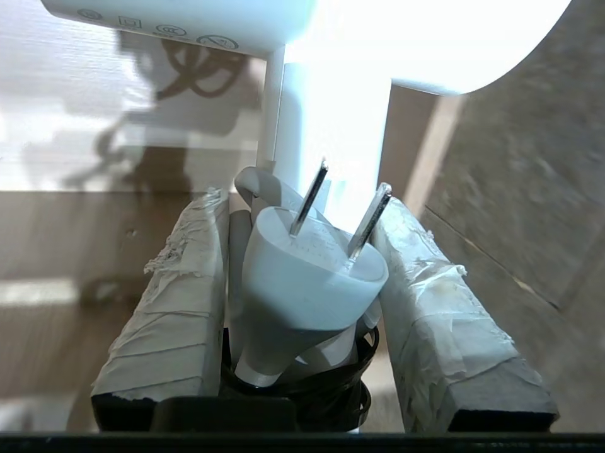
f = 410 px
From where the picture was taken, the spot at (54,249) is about 27 cm away.
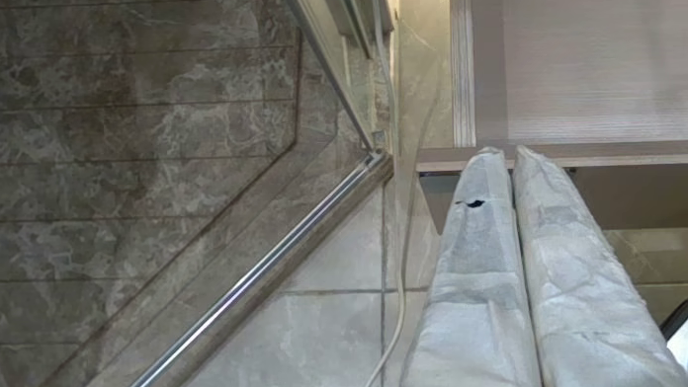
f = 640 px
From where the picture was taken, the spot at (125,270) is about 87 cm away.
